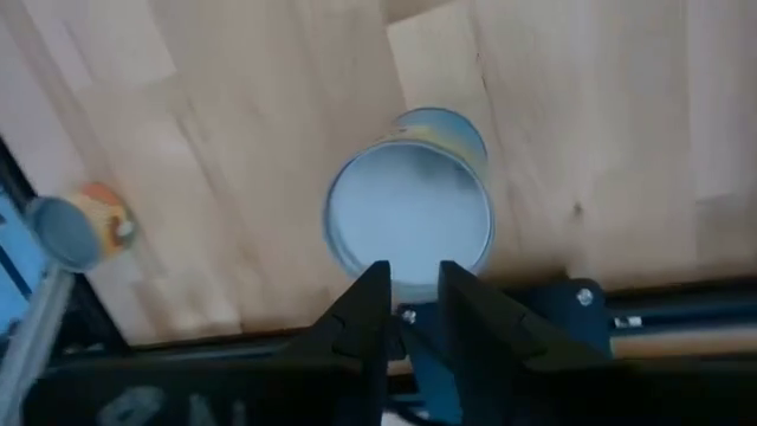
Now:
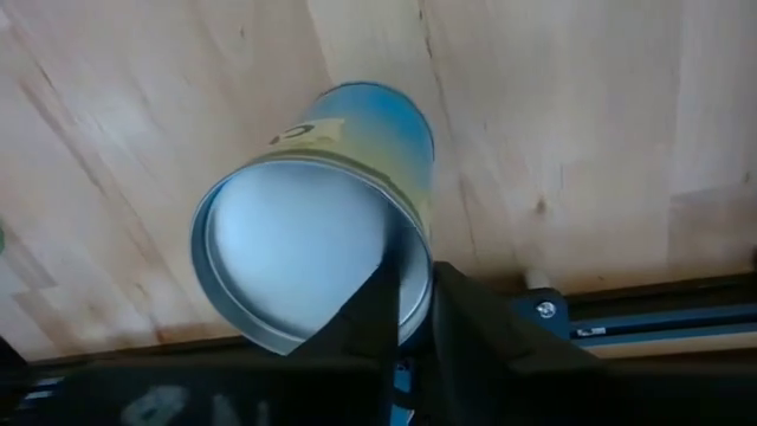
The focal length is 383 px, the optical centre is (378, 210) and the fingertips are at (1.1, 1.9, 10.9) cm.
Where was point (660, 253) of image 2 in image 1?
[689, 253]
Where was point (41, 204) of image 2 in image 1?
[169, 206]
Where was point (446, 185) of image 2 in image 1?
[497, 190]
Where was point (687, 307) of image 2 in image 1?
[717, 301]
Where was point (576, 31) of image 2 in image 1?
[602, 65]
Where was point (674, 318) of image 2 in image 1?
[705, 311]
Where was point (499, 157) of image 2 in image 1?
[541, 167]
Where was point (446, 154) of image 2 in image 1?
[497, 165]
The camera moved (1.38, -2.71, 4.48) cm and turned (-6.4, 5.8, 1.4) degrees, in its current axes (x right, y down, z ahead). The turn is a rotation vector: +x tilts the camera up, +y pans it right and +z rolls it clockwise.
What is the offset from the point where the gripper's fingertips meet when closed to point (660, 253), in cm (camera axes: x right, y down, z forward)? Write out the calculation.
Same point in image 1: (689, 253)
Lens distortion: small
Without the rotation = (689, 253) rotated by (6.4, -5.8, -1.4) degrees = (628, 202)
Parallax in y = 202 − 253 = -51 px
Pixels from centre = 202 − 210 = -8 px
Depth = (focal length × move down − pixels from centre × move ahead) ÷ parallax = (383 × (-2.71) − (-8) × 4.48) ÷ (-51) = (-1037.93 − (-35.84)) ÷ (-51) = -1002.09 ÷ (-51) = 19.6 cm
Right of the camera ≈ 14.6 cm
Down from the camera ≈ 2.3 cm
From the fingertips = (right, down, depth) − fingertips = (14.6, 2.3, 19.6) − (1.1, 1.9, 10.9) = (13.5, 0.4, 8.7) cm
Between the fingers? no
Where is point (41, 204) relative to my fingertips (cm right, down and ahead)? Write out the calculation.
Same point in image 1: (169, 206)
Lens distortion: small
Without the rotation = (169, 206) rotated by (6.4, -5.8, -1.4) degrees = (113, 167)
Parallax in x = 113 − 41 = 72 px
Pixels from centre = 113 − 378 = -265 px
Depth = (focal length × move right − pixels from centre × move ahead) ÷ parallax = (383 × 1.38 − (-265) × 4.48) ÷ 72 = (528.54 − (-1187.2)) ÷ 72 = 1715.74 ÷ 72 = 23.8 cm
Right of the camera ≈ -21.2 cm
Down from the camera ≈ -0.4 cm
From the fingertips = (right, down, depth) − fingertips = (-21.2, -0.4, 23.8) − (1.1, 1.9, 10.9) = (-22.3, -2.3, 12.9) cm
Between the fingers? no
